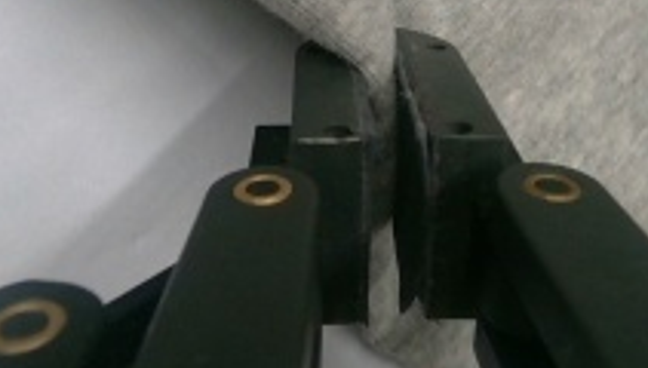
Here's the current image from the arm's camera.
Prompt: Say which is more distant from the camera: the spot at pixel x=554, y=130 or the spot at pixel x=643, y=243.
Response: spot at pixel x=554, y=130

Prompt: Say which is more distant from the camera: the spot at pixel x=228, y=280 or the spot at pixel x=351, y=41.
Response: spot at pixel x=351, y=41

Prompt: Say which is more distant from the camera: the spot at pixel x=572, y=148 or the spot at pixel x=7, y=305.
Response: spot at pixel x=572, y=148

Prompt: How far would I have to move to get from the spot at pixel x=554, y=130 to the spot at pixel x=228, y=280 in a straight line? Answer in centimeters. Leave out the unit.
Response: 7.0

